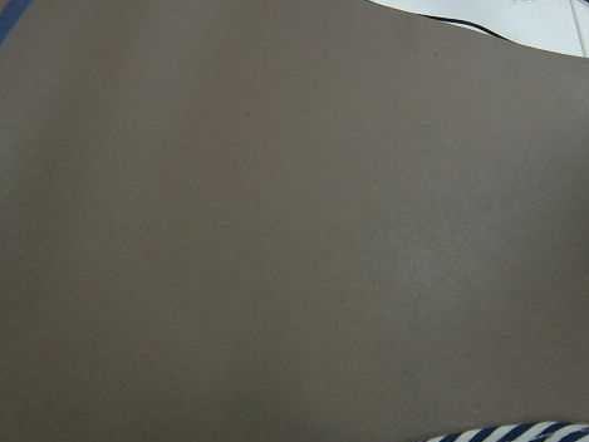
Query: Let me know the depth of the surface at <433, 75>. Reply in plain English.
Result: Its depth is about 31.8 centimeters.
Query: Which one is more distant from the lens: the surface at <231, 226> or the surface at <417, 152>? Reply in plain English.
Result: The surface at <417, 152>, I'd say.
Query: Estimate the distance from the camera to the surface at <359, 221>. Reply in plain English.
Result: The surface at <359, 221> sits about 25.2 centimeters away.
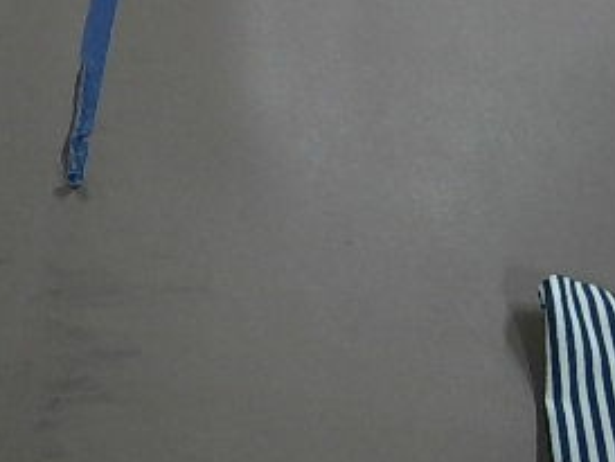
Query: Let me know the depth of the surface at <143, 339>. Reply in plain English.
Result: Its depth is about 35.0 centimeters.
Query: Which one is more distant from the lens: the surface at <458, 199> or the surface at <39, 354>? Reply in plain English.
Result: The surface at <458, 199>, I'd say.
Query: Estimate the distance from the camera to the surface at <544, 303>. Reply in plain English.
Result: The surface at <544, 303> sits about 40.3 centimeters away.
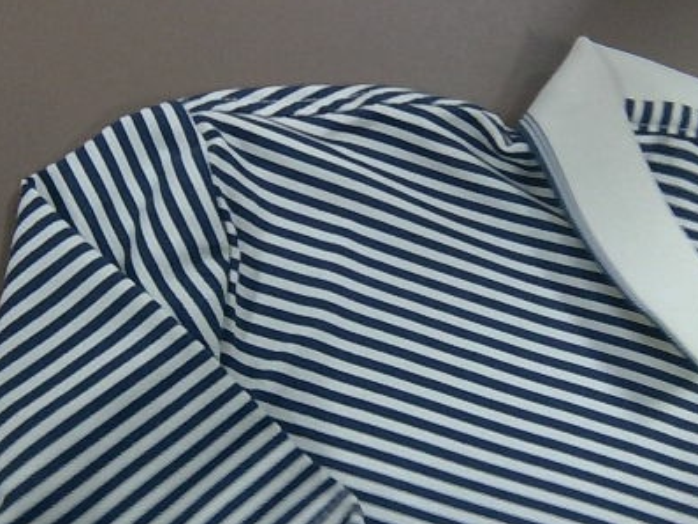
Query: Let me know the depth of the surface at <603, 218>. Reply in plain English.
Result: Its depth is about 26.2 centimeters.
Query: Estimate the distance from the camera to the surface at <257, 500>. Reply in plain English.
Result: The surface at <257, 500> sits about 21.6 centimeters away.
